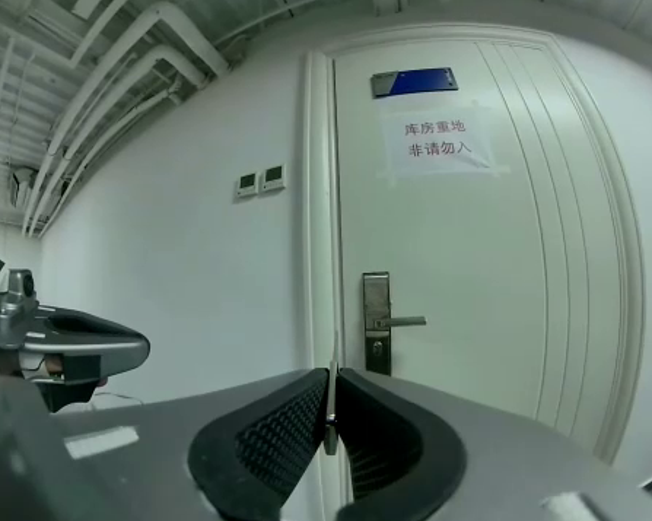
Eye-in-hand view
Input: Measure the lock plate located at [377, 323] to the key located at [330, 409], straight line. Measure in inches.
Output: Approx. 18.6 in.
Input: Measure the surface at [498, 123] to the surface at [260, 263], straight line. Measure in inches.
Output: Approx. 33.2 in.
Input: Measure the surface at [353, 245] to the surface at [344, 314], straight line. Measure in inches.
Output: Approx. 7.3 in.
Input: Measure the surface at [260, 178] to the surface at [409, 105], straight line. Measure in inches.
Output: Approx. 21.0 in.
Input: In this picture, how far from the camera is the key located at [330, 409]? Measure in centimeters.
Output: Approx. 9.0 cm.
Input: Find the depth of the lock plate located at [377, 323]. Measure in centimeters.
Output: Approx. 53.5 cm.
